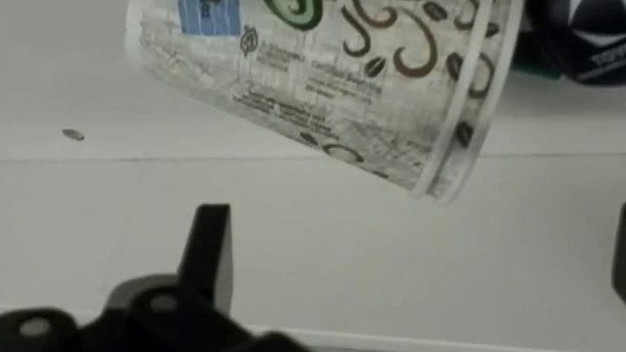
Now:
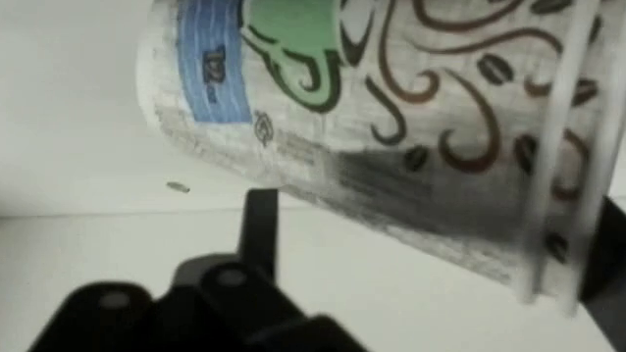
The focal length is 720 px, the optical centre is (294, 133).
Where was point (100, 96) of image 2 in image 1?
[21, 39]
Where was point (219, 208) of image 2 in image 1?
[107, 158]
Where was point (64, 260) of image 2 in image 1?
out of view
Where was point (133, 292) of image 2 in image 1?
on the gripper
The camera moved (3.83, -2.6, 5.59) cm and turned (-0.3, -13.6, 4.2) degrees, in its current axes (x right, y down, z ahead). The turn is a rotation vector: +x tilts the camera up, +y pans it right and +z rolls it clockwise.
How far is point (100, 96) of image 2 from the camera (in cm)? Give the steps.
Same point in image 1: (21, 39)
Lens distortion: small
Without the rotation = (21, 39) rotated by (0.3, 13.6, -4.2) degrees = (197, 54)
Parallax in x = 197 - 100 = 97 px
Pixels from centre = 197 - 294 = -97 px
Depth = (focal length * move right - pixels from centre * move ahead) / parallax = (720 * 3.83 - (-97) * 5.59) / 97 = (2757.6 - (-542.23)) / 97 = 3299.83 / 97 = 34.0 cm
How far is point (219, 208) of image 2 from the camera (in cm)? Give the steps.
Same point in image 1: (107, 158)
Lens distortion: small
Without the rotation = (107, 158) rotated by (0.3, 13.6, -4.2) degrees = (284, 161)
Parallax in x = 284 - 219 = 65 px
Pixels from centre = 284 - 294 = -10 px
Depth = (focal length * move right - pixels from centre * move ahead) / parallax = (720 * 3.83 - (-10) * 5.59) / 65 = (2757.6 - (-55.9)) / 65 = 2813.5 / 65 = 43.3 cm
